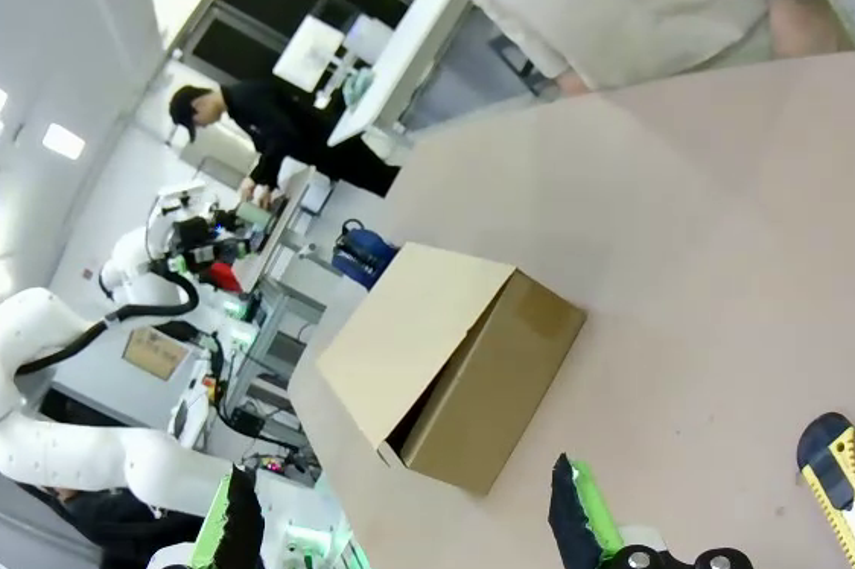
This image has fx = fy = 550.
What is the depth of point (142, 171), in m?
5.466
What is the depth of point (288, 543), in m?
0.896
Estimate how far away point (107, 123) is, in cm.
470.7
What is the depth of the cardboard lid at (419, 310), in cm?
52.1
